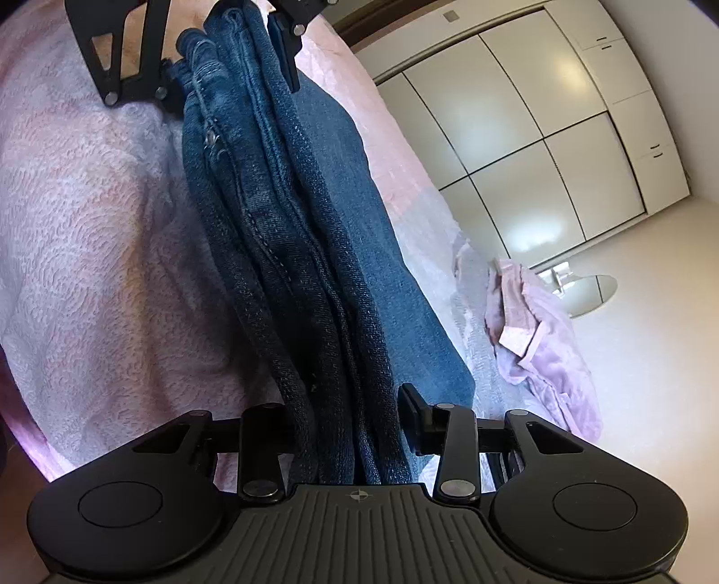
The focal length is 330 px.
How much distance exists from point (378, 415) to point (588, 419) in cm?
88.0

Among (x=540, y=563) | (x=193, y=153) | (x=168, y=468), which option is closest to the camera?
(x=540, y=563)

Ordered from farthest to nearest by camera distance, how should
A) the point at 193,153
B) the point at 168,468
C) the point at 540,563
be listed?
the point at 193,153
the point at 168,468
the point at 540,563

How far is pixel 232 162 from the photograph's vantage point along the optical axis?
8.9cm

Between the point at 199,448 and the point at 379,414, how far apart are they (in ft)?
0.197

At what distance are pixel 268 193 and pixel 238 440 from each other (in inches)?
2.74

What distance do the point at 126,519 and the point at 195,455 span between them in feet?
0.086

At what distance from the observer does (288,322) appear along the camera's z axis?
0.320 feet

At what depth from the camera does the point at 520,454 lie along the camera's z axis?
6.4cm

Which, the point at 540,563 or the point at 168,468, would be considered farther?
the point at 168,468

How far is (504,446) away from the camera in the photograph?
0.079 metres

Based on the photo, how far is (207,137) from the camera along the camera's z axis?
8.8cm

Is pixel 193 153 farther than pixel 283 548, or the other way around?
pixel 193 153

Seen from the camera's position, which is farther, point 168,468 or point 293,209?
point 293,209

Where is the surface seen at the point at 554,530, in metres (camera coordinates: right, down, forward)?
(0.031, 0.035, 0.039)

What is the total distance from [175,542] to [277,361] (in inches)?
2.47

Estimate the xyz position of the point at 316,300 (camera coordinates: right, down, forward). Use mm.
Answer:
(-14, -4, 96)

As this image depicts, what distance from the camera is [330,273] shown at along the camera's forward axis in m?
0.096

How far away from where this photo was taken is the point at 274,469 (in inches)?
2.50

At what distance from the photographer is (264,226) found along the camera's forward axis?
0.092m

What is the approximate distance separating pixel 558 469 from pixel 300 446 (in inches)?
2.90

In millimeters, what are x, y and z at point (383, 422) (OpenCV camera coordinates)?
(6, 37, 109)

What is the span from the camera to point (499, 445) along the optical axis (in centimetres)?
8.1
